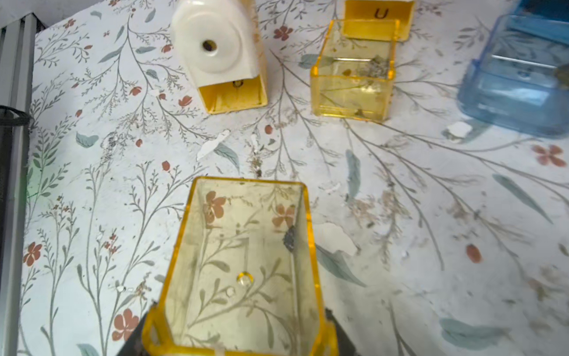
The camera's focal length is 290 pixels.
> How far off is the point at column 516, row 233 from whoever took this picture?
around 16.0 cm
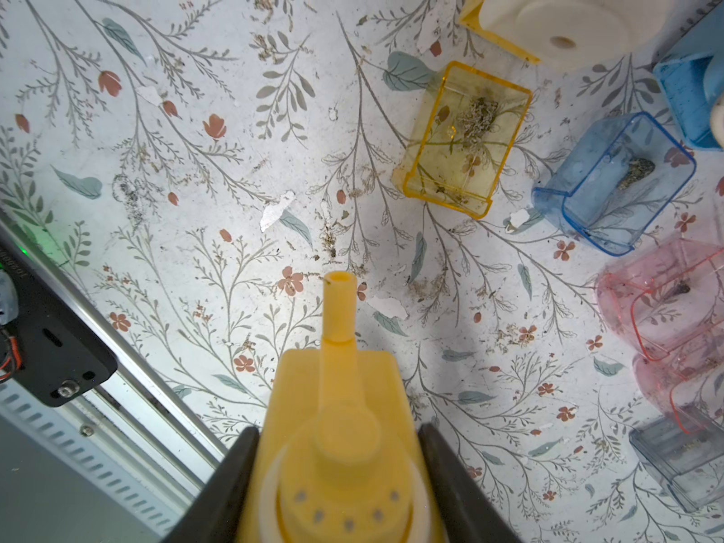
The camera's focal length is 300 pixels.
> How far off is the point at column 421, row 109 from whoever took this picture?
around 17.0 cm
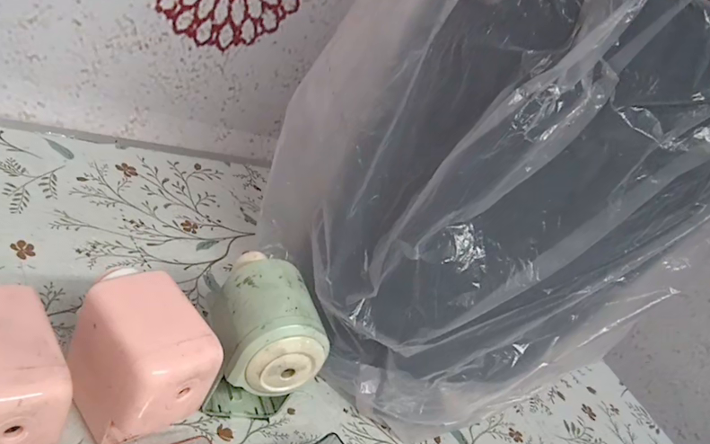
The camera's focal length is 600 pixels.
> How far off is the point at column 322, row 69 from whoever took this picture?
around 40.5 cm
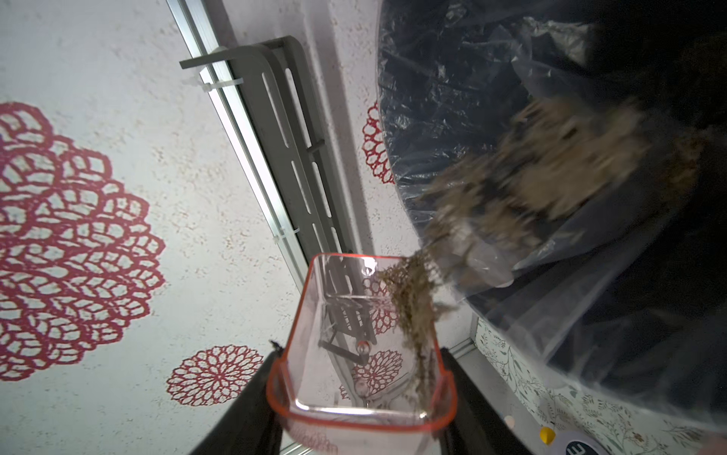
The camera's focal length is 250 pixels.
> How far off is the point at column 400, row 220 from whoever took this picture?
around 52.1 cm
